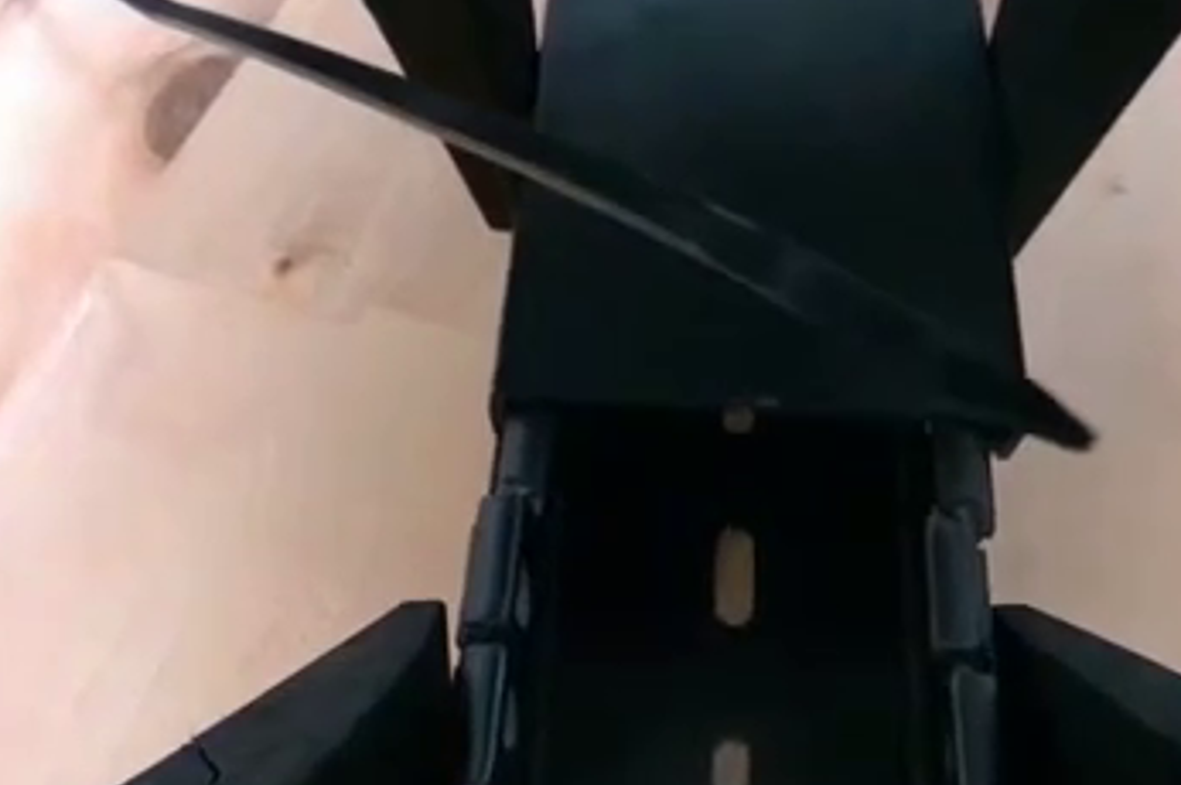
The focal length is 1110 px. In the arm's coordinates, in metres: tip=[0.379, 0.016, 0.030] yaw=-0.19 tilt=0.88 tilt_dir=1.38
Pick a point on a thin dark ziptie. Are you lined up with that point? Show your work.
Thin dark ziptie: pixel (547, 175)
Spot straight below the gripper: (728, 651)
Gap right in the picture ≈ -0.017 m
Gap up in the picture ≈ 0.037 m
Picture right, in the arm's axes = (cos(yaw), sin(yaw)) = (cos(-0.19), sin(-0.19)) = (0.982, -0.189)
Picture up, in the arm's axes = (-sin(yaw), cos(yaw)) = (0.189, 0.982)
Move = gap right × picture right + gap up × picture up = -0.017 × (0.982, -0.189) + 0.037 × (0.189, 0.982) = (-0.010, 0.040) m
Goal = tip + move = (0.379, 0.016) + (-0.010, 0.040) = (0.369, 0.056) m
Length of the move = √((-0.010)² + 0.040²) = 0.041 m
Lined up (within 0.02 m)? 0.041 ≥ 0.02, so no
